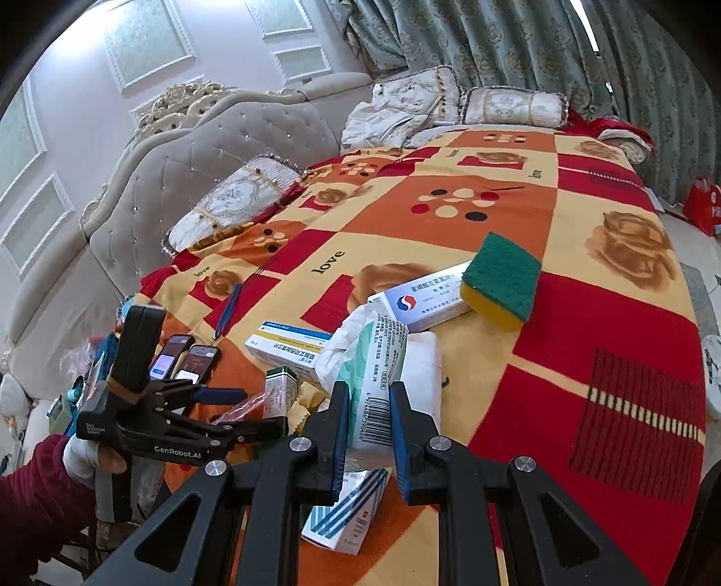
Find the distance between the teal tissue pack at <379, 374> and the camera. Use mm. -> around 116 millimeters
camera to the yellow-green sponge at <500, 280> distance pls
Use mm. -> around 218 millimeters
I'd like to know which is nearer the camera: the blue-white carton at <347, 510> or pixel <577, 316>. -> the blue-white carton at <347, 510>
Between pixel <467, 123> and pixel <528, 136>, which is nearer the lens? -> pixel <528, 136>
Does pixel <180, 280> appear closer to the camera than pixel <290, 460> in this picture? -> no
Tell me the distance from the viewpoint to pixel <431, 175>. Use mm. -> around 545 millimeters
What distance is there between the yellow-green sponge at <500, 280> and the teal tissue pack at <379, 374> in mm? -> around 163 millimeters
